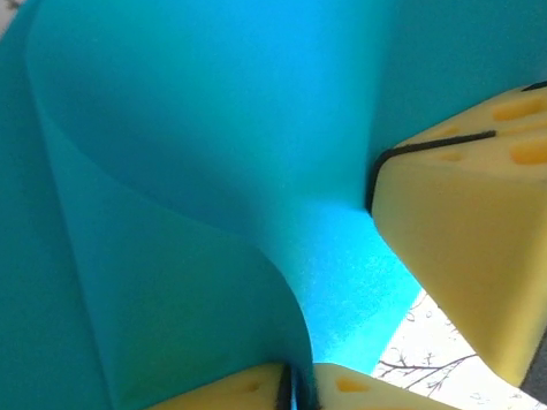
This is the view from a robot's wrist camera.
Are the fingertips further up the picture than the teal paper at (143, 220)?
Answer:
no
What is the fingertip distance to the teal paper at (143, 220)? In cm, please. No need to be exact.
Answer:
5 cm
